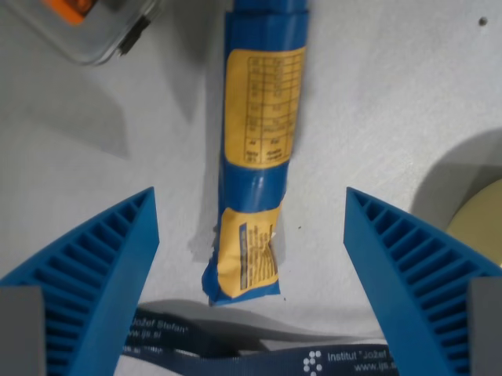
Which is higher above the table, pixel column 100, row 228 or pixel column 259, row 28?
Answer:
pixel column 100, row 228
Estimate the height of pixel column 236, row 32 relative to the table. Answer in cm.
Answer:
3.0
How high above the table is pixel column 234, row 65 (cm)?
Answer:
3.0
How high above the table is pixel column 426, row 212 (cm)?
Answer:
0.0
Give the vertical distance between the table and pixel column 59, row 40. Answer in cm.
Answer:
2.4
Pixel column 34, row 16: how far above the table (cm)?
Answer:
2.6
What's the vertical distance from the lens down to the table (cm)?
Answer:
22.7
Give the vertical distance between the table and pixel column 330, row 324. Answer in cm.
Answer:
0.0
